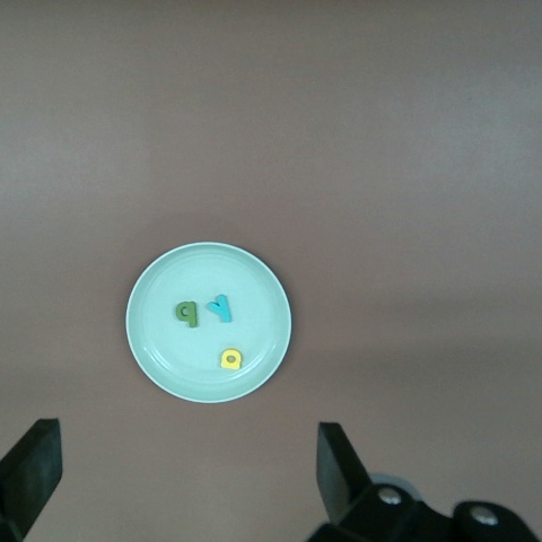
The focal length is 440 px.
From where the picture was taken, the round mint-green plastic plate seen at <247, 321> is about 544mm away.
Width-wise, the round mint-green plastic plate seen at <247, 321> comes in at 199mm.
